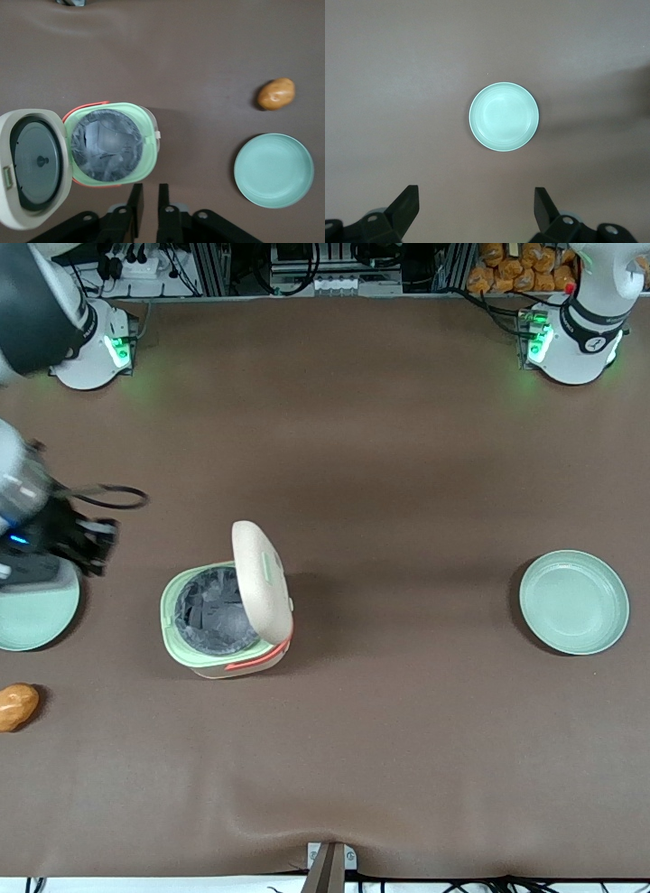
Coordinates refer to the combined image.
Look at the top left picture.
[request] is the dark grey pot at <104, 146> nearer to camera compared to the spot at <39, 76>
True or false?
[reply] true
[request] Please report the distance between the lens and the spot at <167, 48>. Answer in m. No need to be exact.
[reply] 0.53 meters
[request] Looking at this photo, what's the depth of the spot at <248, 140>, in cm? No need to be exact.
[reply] 53 centimeters
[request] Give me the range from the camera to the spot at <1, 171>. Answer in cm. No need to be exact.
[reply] 24 centimeters
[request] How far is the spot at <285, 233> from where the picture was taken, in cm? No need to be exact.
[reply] 53 centimeters
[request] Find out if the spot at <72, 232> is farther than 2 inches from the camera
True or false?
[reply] true
